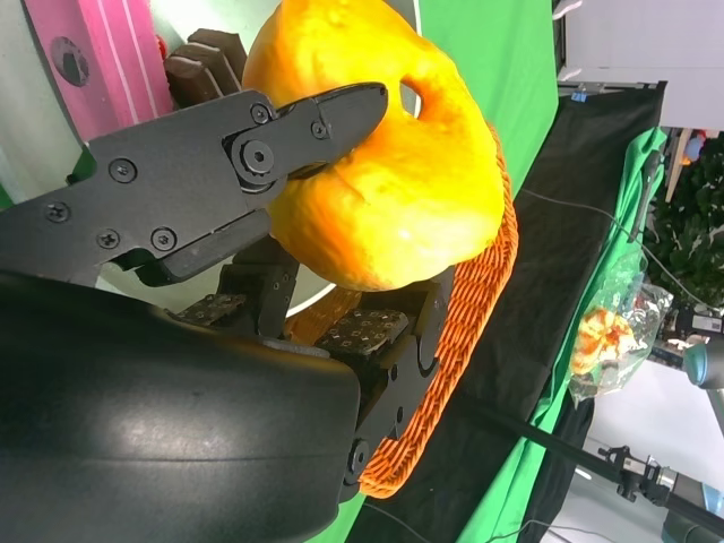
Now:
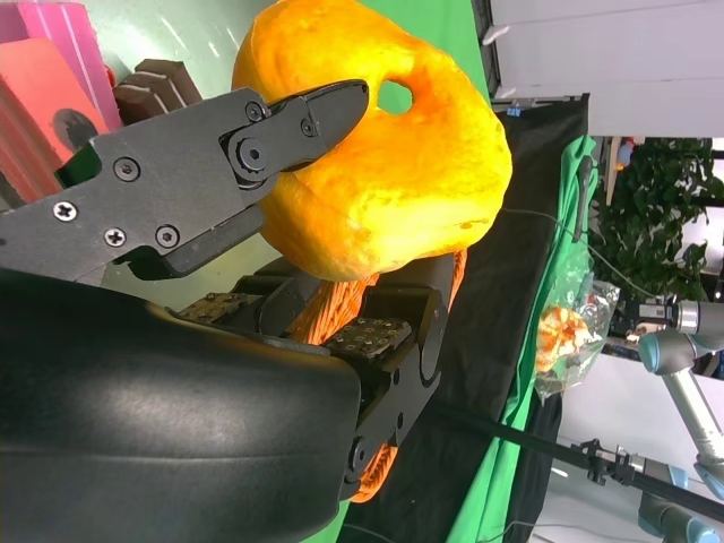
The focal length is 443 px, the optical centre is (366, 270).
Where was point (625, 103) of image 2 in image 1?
[702, 92]
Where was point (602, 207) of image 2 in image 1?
[660, 203]
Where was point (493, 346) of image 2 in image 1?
[530, 344]
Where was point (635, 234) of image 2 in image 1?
[693, 235]
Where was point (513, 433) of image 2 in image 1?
[540, 435]
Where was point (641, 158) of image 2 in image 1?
[711, 154]
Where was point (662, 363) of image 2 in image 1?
[708, 377]
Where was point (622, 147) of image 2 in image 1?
[692, 140]
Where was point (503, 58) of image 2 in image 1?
[572, 35]
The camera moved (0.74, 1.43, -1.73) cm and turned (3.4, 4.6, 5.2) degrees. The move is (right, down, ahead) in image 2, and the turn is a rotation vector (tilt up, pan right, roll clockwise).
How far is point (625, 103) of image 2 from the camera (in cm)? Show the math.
Same point in image 1: (702, 92)
Lens distortion: small
Corrected for the turn = (702, 92) rotated by (-3.4, -4.6, -5.2) degrees = (628, 105)
Parallax in x = 628 - 625 = 3 px, too small to triangulate
Depth ≈ 248.0 cm
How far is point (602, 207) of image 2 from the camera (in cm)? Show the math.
Same point in image 1: (660, 203)
Lens distortion: small
Corrected for the turn = (660, 203) rotated by (-3.4, -4.6, -5.2) degrees = (604, 209)
Parallax in x = 604 - 602 = 2 px, too small to triangulate
Depth ≈ 409.7 cm
